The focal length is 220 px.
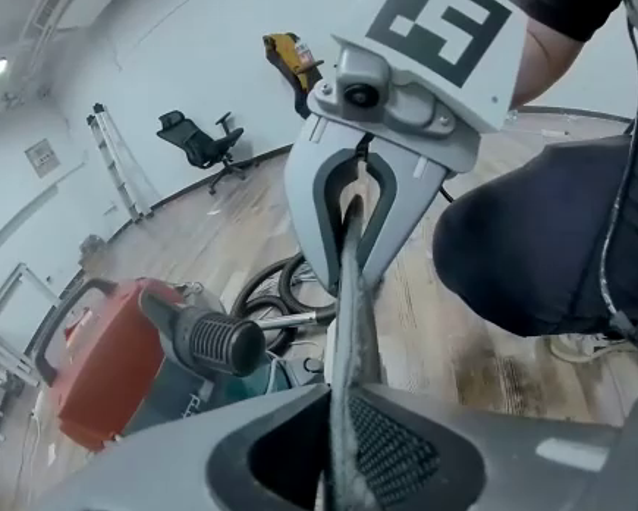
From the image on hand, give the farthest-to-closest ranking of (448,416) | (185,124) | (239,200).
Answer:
(185,124) → (239,200) → (448,416)

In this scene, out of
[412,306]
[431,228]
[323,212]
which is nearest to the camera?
[323,212]

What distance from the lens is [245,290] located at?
759 mm

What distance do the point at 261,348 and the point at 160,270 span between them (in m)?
1.630

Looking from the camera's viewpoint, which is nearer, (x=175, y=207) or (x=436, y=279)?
(x=436, y=279)

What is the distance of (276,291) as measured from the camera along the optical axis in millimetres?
736

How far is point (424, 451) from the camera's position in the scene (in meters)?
0.044

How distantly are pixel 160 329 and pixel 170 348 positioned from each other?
23mm

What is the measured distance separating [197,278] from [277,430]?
1.224 meters

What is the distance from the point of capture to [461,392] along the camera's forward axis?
359mm

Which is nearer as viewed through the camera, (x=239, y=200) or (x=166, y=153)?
(x=239, y=200)

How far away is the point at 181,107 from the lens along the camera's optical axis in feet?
7.738

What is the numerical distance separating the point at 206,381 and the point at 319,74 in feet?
7.700

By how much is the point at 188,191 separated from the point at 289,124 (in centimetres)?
188.7

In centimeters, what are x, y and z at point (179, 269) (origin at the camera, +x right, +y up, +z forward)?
(-88.0, -7.3, 128.5)

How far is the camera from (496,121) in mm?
80

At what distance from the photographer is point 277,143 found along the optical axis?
8.344ft

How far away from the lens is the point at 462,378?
0.380m

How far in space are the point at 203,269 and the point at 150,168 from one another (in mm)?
3079

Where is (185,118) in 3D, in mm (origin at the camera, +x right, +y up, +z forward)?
(-1707, 1785, 2435)

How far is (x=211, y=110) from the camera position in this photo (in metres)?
2.361

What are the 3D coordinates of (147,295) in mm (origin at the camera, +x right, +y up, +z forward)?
(-160, -34, 177)
